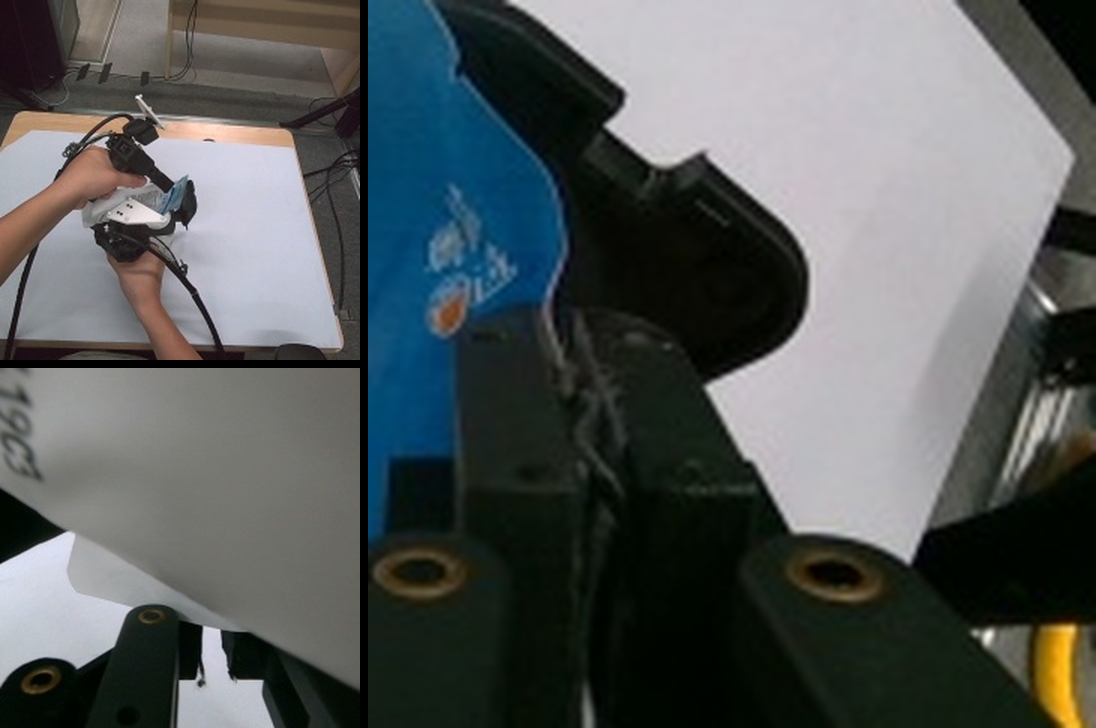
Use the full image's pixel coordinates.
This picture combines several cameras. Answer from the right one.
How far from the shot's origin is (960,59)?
0.466m

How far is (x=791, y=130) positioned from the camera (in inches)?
15.59

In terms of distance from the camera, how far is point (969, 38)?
47.3cm

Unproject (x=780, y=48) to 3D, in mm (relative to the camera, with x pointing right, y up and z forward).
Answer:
(15, 108, 400)

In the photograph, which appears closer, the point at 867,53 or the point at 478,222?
the point at 478,222

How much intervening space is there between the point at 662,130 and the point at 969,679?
0.996ft

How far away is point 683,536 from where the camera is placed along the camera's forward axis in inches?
3.26

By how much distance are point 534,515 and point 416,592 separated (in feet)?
0.039

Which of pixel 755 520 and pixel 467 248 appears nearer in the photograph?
pixel 755 520

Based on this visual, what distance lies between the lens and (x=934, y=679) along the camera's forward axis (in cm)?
6.8

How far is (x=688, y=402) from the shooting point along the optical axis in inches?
3.78

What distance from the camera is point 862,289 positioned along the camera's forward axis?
0.408 m

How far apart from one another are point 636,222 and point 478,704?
0.093m

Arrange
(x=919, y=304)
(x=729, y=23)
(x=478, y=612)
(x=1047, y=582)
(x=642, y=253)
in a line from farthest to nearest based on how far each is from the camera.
1. (x=1047, y=582)
2. (x=919, y=304)
3. (x=729, y=23)
4. (x=642, y=253)
5. (x=478, y=612)

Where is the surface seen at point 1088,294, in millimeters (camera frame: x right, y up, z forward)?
(453, 90, 1638)

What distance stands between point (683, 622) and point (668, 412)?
1.8 centimetres

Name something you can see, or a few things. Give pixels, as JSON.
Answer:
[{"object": "blue-and-white pouch", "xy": [396, 371]}]

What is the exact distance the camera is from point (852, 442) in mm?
392
